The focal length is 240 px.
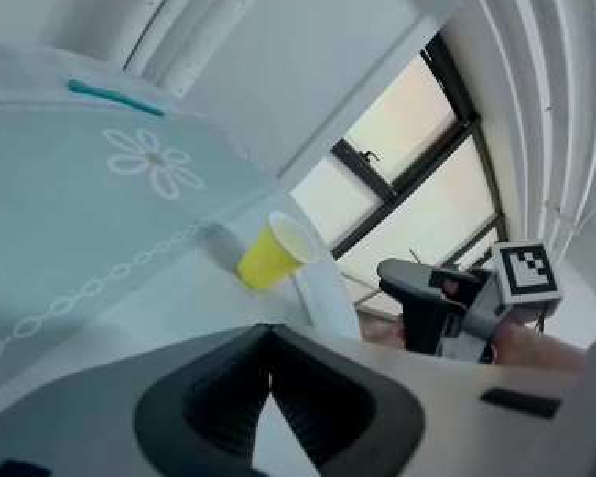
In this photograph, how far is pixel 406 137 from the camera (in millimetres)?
1500

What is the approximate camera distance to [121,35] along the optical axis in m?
0.366

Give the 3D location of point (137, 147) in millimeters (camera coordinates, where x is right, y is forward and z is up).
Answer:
(-224, 272, 127)

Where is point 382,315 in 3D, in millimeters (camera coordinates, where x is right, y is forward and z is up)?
(976, 2682, -883)

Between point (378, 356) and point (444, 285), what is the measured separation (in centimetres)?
19.3

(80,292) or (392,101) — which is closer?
(80,292)

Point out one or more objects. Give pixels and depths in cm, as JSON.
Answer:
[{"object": "cup", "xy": [274, 255], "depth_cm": 25.0}, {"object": "teal strip", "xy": [115, 96], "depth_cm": 29.2}]

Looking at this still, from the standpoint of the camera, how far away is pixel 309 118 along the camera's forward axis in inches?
35.71

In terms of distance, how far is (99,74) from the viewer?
299mm

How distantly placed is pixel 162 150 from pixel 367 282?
8.230 feet

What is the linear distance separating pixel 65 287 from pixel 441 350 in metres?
0.332

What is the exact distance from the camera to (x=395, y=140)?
148.9 cm

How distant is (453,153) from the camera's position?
1.635 m

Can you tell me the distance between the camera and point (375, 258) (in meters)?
2.284

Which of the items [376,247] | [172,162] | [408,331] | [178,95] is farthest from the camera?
[376,247]

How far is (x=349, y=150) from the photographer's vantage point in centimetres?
136.5

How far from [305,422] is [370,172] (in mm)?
1587

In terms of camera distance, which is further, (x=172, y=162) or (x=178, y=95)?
(x=178, y=95)
